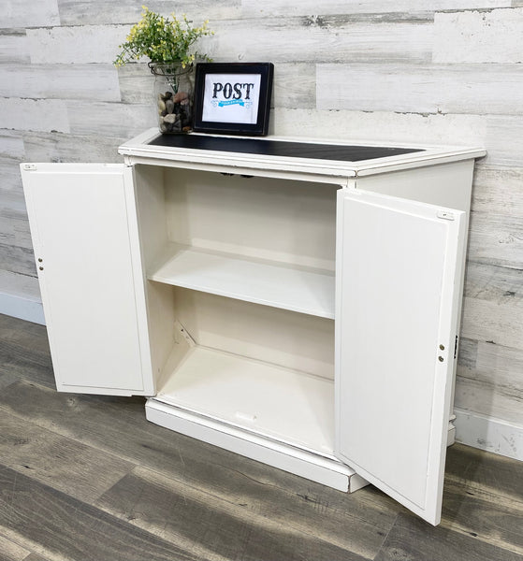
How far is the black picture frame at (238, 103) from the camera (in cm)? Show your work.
Edges: (193, 99), (271, 99)
True size: about 23.3 cm
Size in pixels = 271 - 193 = 78 px
Focal length: about 640 px
Depth = focal length * true size / size in pixels = 640 * 23.3 / 78 = 191.2 cm
